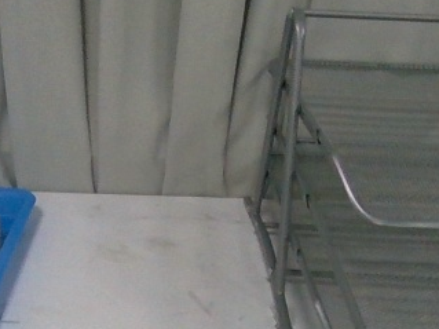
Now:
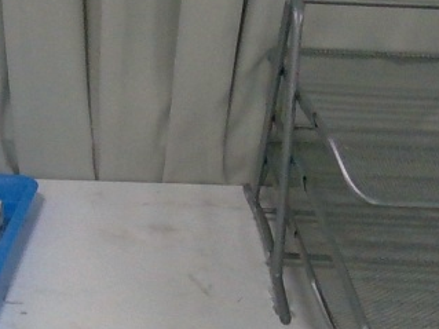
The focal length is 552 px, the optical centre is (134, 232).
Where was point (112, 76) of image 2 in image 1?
[110, 89]
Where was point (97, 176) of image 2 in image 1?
[95, 189]
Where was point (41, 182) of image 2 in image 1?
[39, 195]
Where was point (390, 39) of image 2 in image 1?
[392, 51]
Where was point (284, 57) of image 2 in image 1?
[286, 70]
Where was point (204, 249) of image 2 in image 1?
[204, 265]
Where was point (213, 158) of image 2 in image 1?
[214, 172]
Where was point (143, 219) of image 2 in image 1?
[143, 234]
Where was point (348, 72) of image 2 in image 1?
[350, 84]
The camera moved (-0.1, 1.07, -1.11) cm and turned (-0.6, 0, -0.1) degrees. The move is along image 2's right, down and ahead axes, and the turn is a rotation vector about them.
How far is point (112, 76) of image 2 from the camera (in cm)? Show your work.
Same point in image 1: (110, 89)
Lens distortion: small
Corrected for the turn = (110, 89) rotated by (0.6, 0, 0.1) degrees = (110, 83)
Parallax in y = 83 - 76 = 7 px, too small to triangulate
Estimated depth: about 65.6 cm
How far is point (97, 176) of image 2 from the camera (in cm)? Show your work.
Same point in image 1: (95, 189)
Lens distortion: small
Corrected for the turn = (95, 189) rotated by (0.6, 0, 0.1) degrees = (95, 183)
Parallax in y = 183 - 176 = 7 px, too small to triangulate
Estimated depth: about 75.3 cm
